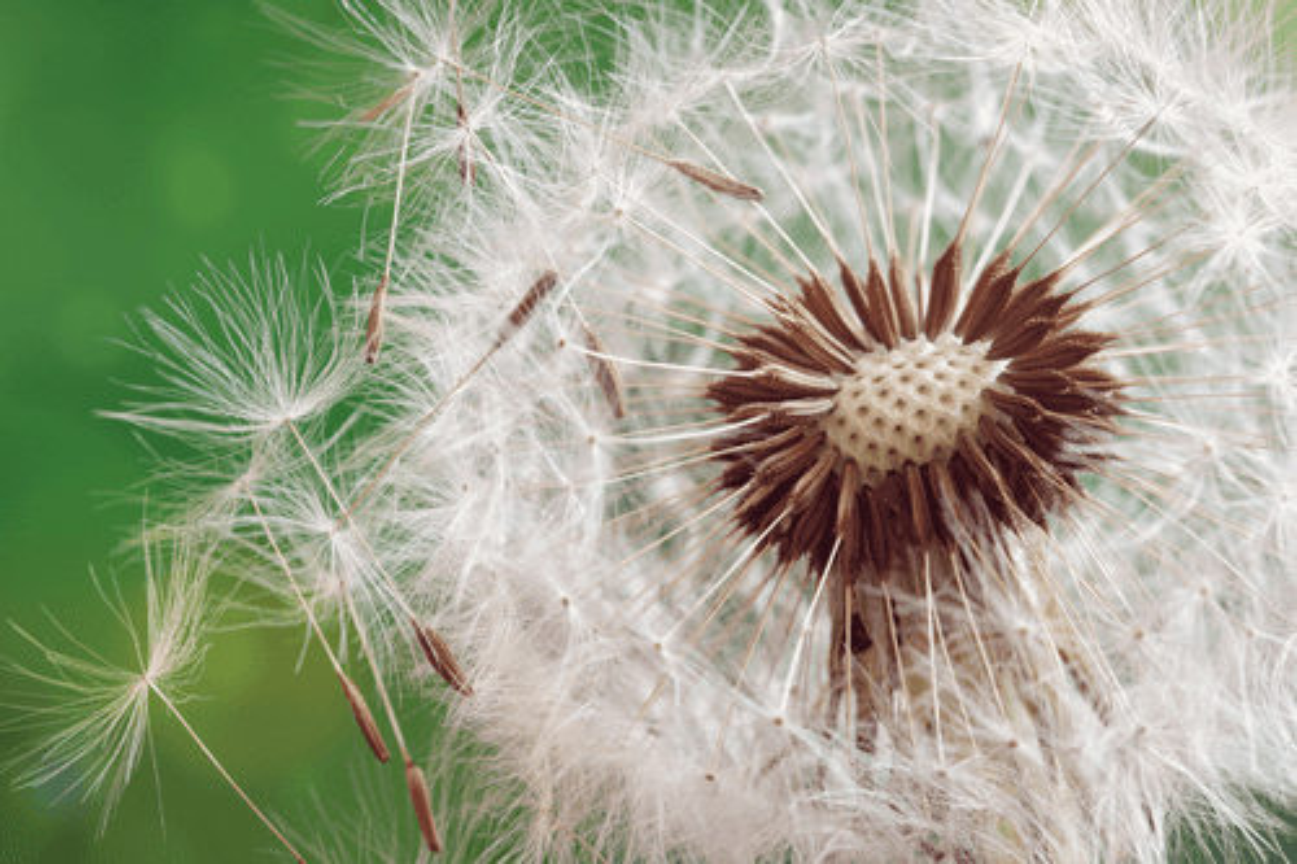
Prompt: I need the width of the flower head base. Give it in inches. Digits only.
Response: 0.6

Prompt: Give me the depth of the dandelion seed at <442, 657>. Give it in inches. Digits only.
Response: 2.7

